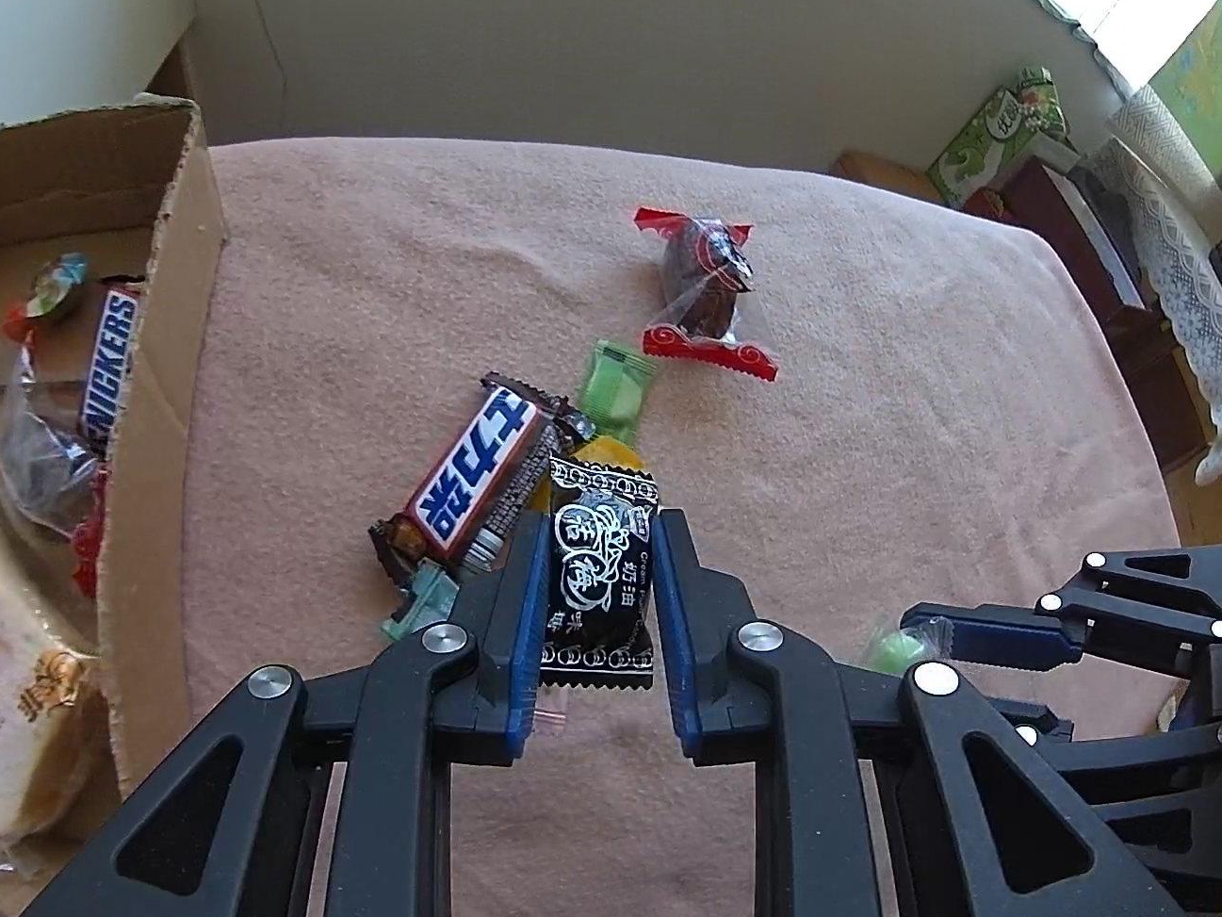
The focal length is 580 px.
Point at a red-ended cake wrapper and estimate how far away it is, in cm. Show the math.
Location: (708, 319)
Opposite edges: (701, 218), (709, 362)
Size in the image = √((709 − 701)² + (362 − 218)²) = 144 px
Physical size ≈ 5.9 cm
Depth = focal length × physical size ÷ size in the image = 580 × 5.9 ÷ 144 = 23.8 cm
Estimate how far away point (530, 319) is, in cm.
22.1
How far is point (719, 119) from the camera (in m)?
0.761
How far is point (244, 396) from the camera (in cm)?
17.4
